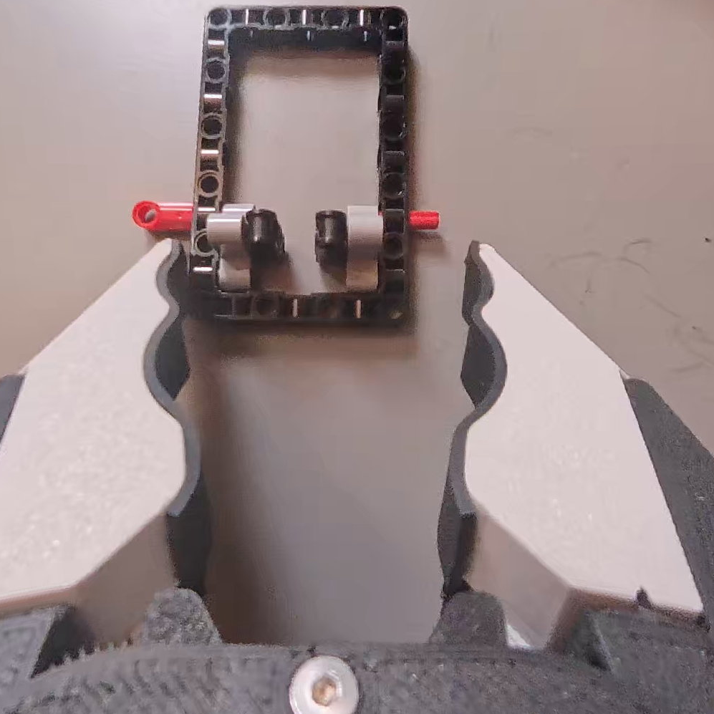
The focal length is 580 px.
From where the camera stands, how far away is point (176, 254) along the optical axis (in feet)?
0.39

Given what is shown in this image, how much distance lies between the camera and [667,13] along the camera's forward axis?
16.3 centimetres

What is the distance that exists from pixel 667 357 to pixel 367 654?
0.13m

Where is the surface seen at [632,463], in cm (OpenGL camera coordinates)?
(3.6, -1.4, -8.1)

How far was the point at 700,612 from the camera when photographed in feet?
0.21

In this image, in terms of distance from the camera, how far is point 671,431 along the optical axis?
8.6cm

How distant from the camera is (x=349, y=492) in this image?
0.487ft

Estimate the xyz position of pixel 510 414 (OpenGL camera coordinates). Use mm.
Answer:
(22, -8, -87)

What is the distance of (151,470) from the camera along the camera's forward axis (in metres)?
0.08

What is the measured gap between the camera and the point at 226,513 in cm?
14.7

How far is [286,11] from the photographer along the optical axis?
15.3 centimetres

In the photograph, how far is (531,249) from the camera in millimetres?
156

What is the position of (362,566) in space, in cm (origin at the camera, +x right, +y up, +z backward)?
(0.1, -5.0, -14.7)
